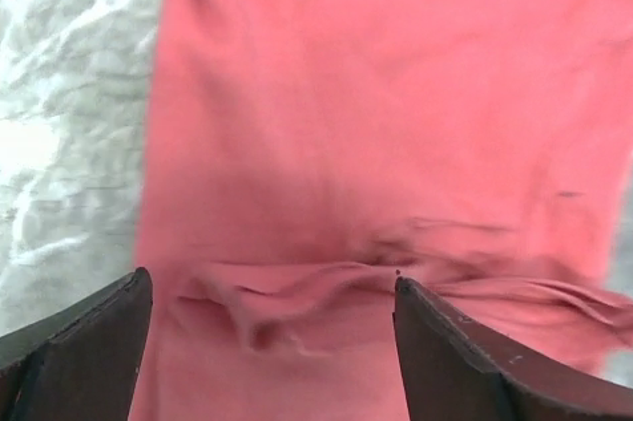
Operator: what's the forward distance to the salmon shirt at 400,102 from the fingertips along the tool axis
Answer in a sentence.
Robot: Measured along the approach axis, the fingertips are short of the salmon shirt at 400,102 by 5.2 in.
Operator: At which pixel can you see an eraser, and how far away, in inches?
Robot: I don't see an eraser.
